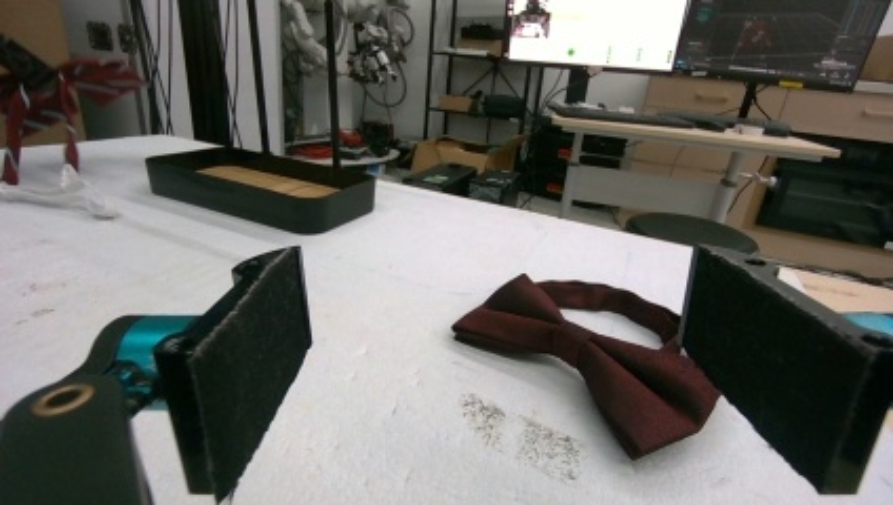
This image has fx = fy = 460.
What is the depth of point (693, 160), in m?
2.104
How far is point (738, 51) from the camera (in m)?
1.522
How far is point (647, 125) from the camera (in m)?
1.410
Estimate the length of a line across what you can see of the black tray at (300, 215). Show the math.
Physical span ~ 20.1 cm
Edge pixels: (149, 167), (370, 211)
Span in the image = sqrt((370 - 149)**2 + (211 - 167)**2) = 225 px
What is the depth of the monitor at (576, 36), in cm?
155.0
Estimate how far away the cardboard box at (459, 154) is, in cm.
283.1
